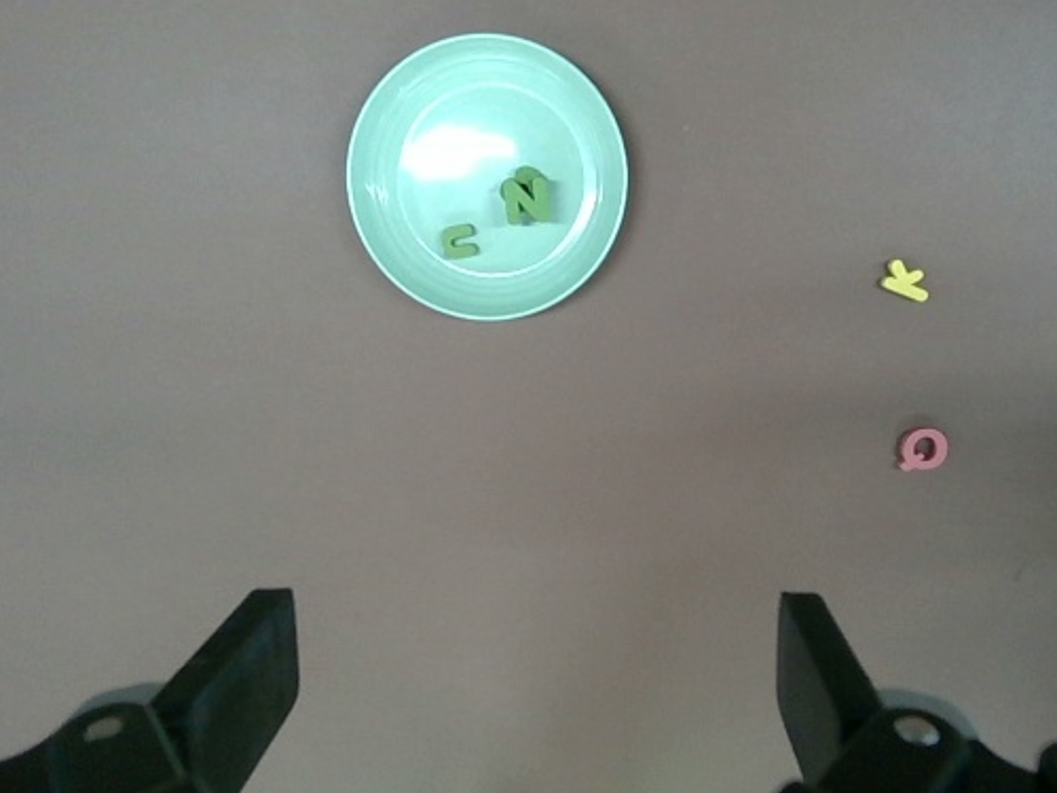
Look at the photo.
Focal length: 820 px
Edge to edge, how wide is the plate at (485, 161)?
19.8 cm.
